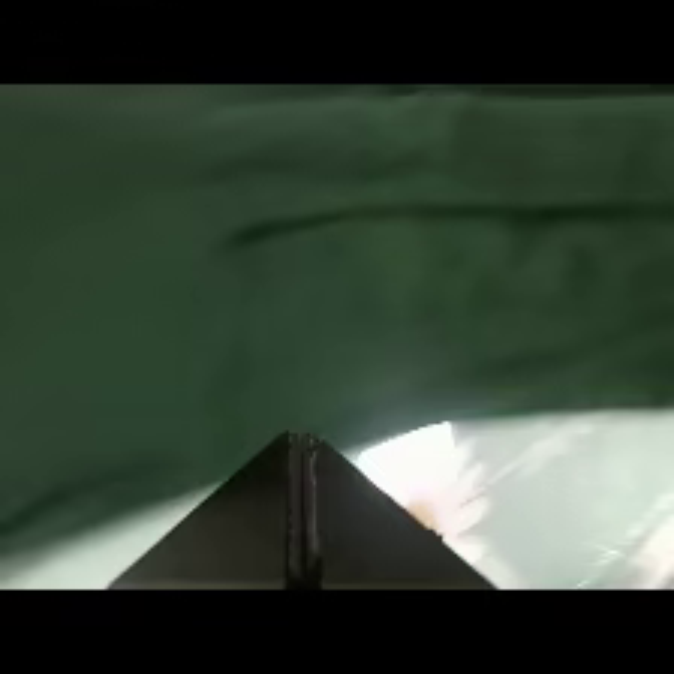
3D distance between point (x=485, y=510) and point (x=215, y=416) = 180 mm
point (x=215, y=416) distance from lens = 269 mm
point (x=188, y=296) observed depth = 255 mm
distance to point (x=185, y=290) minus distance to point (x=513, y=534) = -143 mm
